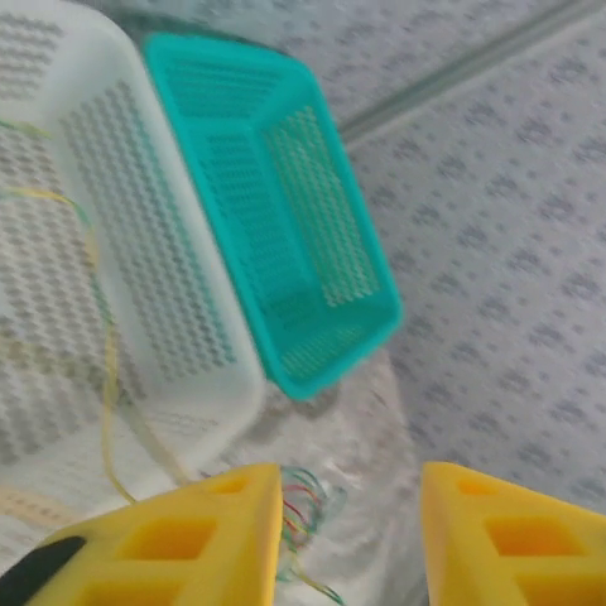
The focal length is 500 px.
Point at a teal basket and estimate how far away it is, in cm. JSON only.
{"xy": [254, 126], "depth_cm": 65.1}
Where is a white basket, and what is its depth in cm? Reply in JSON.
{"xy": [52, 66], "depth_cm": 39.0}
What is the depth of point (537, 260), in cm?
72.7
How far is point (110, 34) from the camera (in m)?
0.386
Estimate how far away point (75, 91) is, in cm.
41.1
